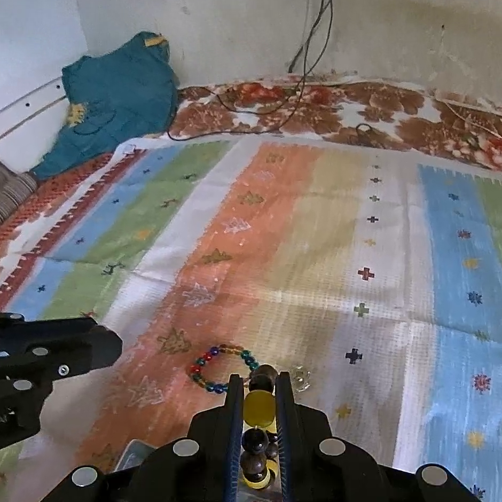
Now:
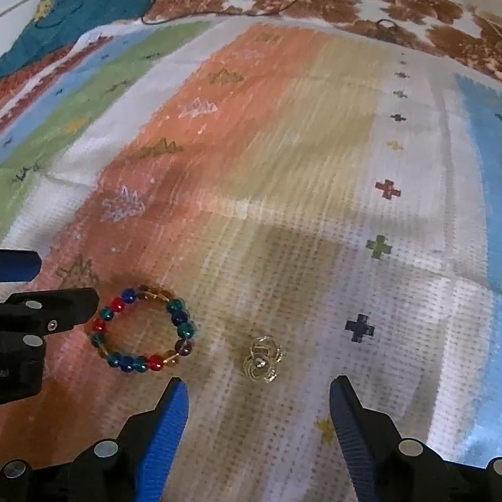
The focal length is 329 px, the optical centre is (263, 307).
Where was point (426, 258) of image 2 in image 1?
[390, 312]
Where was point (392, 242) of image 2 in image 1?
[369, 306]
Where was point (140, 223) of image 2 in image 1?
[212, 307]
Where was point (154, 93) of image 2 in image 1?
[200, 212]
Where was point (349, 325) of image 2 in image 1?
[347, 355]
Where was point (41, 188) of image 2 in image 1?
[131, 282]
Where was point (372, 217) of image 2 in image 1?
[356, 292]
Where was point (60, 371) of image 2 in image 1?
[171, 398]
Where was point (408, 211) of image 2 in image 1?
[379, 285]
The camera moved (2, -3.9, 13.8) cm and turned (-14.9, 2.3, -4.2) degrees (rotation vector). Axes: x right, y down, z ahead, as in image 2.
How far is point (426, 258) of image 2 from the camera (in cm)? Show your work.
Same point in image 1: (390, 312)
Lens distortion: too large to triangulate
Depth: about 19.4 cm
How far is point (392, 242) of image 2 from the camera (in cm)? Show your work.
Same point in image 1: (369, 306)
Lens distortion: too large to triangulate
Depth: about 20.0 cm
